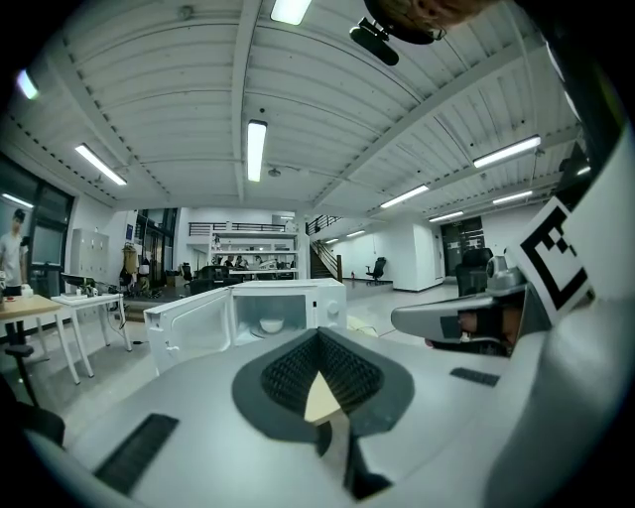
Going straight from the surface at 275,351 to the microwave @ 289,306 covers seventy-four centimetres.
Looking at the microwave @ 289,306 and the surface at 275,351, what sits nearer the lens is the surface at 275,351.
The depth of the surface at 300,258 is three hundred eighty-two centimetres.
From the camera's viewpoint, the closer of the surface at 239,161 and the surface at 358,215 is the surface at 239,161.
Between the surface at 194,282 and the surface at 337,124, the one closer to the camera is the surface at 194,282.
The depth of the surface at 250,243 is three hundred twenty-seven centimetres.
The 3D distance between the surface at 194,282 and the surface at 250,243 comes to two hundred nineteen centimetres.
